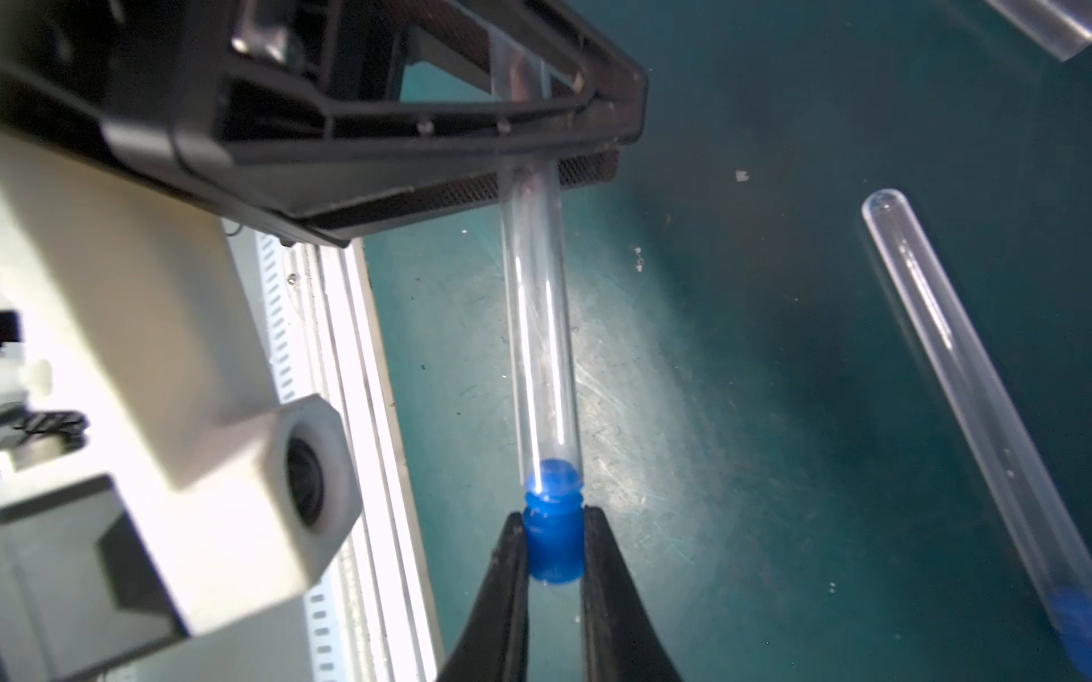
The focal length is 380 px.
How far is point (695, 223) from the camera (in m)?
0.19
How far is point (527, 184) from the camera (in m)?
0.09
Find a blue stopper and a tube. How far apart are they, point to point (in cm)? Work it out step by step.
Blue stopper: pixel (551, 515), depth ≈ 8.6 cm
Tube: pixel (984, 410), depth ≈ 14.2 cm
Difference across the image ≈ 16.2 cm
Depth difference = 14.2 - 8.6 = 5.6 cm
Total distance = sqrt(difference across the image^2 + depth difference^2) = sqrt(16.2^2 + 5.6^2) = 17.1 cm
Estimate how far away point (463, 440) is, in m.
0.25
